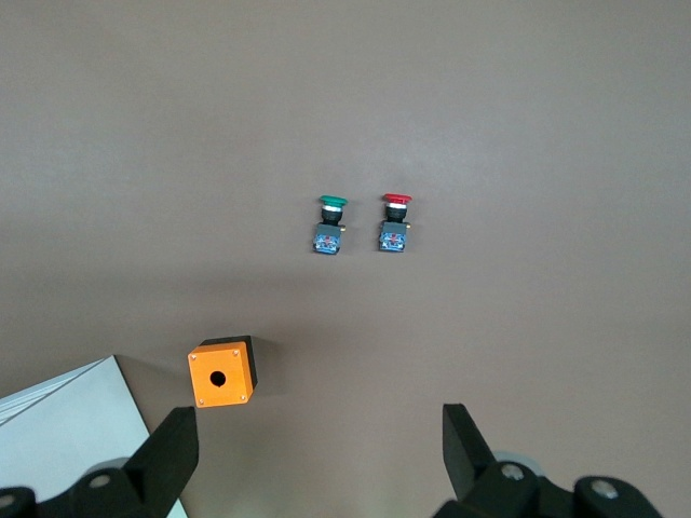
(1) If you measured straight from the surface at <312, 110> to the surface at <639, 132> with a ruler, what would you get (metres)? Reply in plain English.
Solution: Straight-line distance, the surface at <312, 110> to the surface at <639, 132>: 0.453 meters.
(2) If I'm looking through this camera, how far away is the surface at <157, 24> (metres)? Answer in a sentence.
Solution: The range from the camera to the surface at <157, 24> is 0.565 meters.
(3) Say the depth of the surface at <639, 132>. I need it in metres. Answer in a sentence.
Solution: The surface at <639, 132> lies at roughly 0.572 meters from the camera.
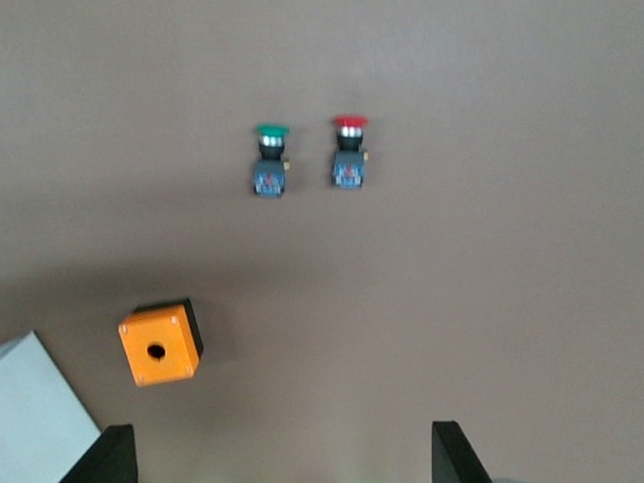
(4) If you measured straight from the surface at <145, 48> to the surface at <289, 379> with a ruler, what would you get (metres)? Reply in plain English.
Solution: Straight-line distance, the surface at <145, 48> to the surface at <289, 379>: 0.439 meters.
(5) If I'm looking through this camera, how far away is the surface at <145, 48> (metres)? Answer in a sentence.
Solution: The range from the camera to the surface at <145, 48> is 0.555 meters.
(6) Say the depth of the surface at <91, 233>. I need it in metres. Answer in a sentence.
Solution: The surface at <91, 233> lies at roughly 0.610 meters from the camera.
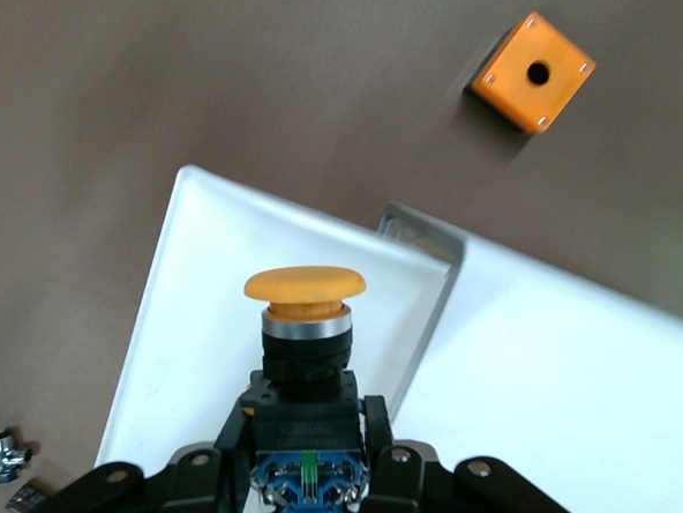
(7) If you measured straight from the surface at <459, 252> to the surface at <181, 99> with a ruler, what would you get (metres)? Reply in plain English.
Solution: Straight-line distance, the surface at <459, 252> to the surface at <181, 99>: 0.358 meters.
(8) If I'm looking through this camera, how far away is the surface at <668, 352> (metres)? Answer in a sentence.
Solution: The range from the camera to the surface at <668, 352> is 0.242 meters.
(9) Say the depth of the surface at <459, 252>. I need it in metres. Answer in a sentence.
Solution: The surface at <459, 252> lies at roughly 0.235 meters from the camera.
